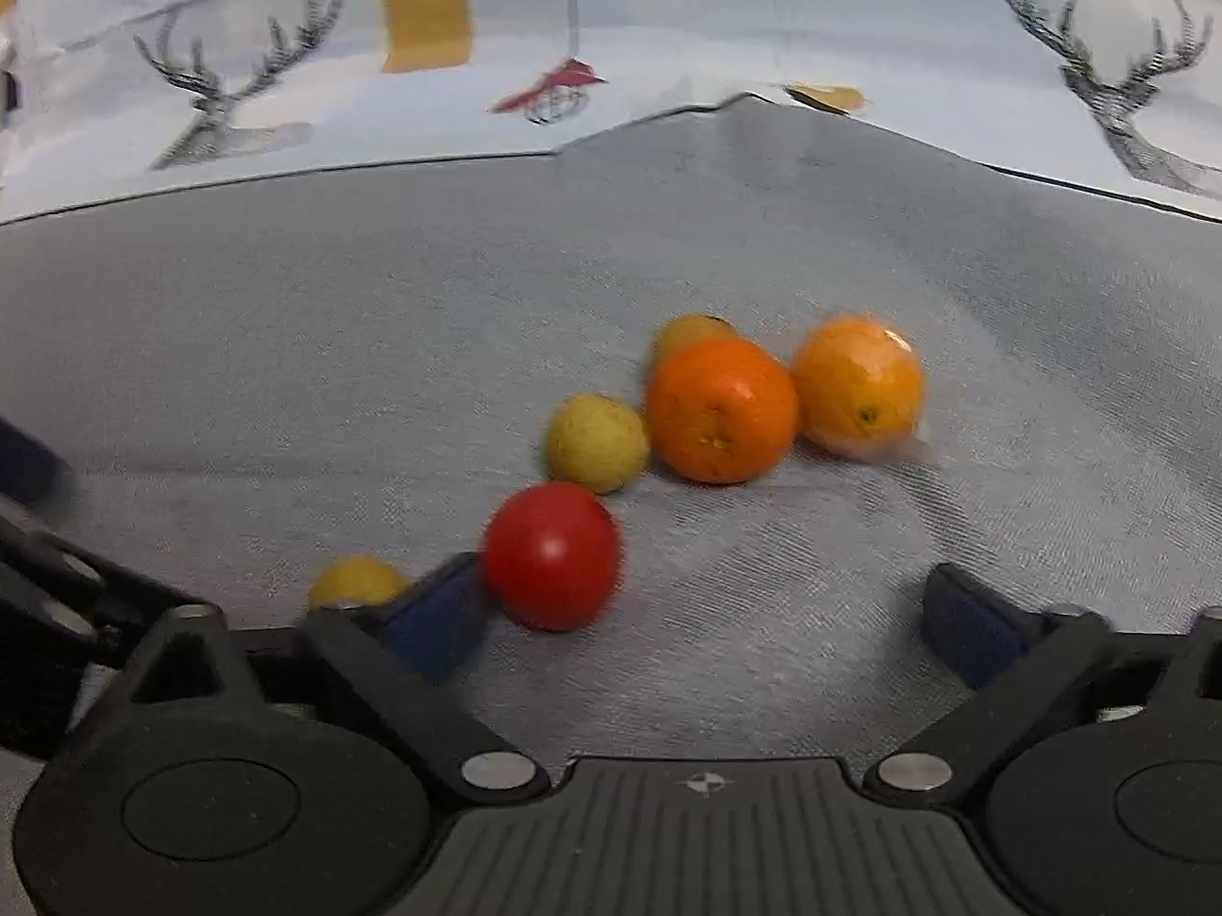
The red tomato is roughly 2.8cm across.
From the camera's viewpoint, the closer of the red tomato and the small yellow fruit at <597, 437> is the red tomato.
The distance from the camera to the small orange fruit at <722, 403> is 16.3cm.
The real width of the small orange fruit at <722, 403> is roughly 3.7cm.
